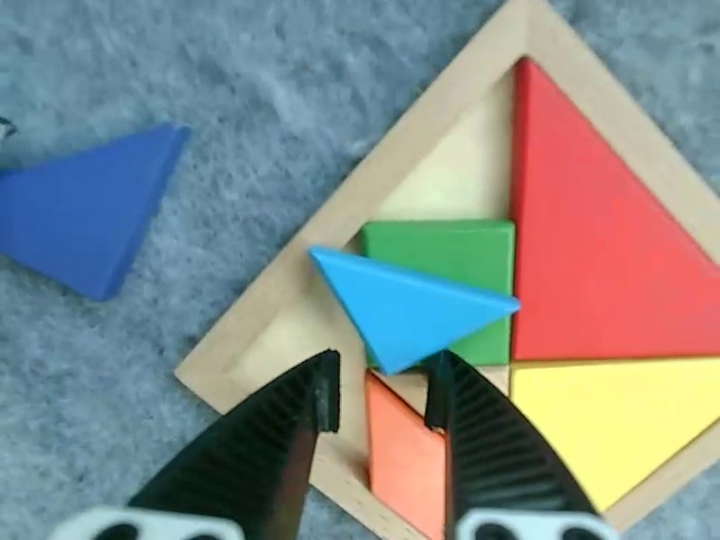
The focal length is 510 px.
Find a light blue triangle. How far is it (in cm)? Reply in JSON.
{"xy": [408, 314], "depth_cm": 11.3}
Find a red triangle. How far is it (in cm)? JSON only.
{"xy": [615, 284], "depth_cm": 11.8}
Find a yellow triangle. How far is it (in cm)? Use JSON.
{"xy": [615, 419], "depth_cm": 12.7}
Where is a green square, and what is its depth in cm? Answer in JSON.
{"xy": [470, 252], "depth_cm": 11.5}
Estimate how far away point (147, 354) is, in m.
0.135
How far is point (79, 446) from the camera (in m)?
0.142
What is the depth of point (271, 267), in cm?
11.9
